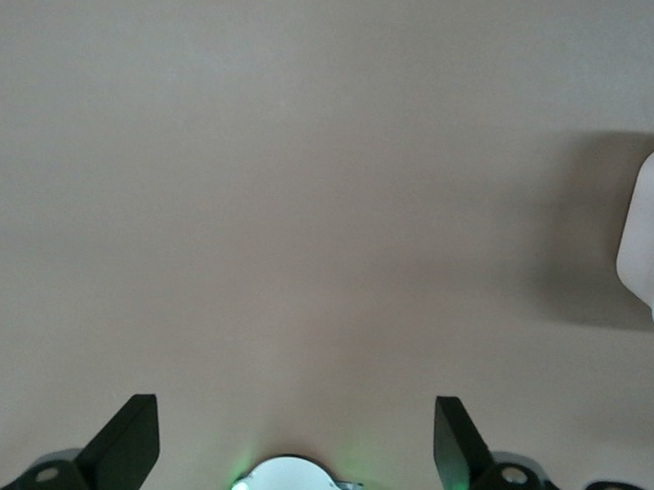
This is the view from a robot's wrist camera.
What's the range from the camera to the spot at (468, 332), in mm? about 655 millimeters
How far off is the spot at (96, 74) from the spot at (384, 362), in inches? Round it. about 21 inches
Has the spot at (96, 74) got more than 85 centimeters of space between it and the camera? nope
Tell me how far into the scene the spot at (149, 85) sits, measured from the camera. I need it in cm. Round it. about 59 centimeters
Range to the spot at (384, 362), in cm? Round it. about 68 centimeters
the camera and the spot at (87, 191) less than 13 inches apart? nope
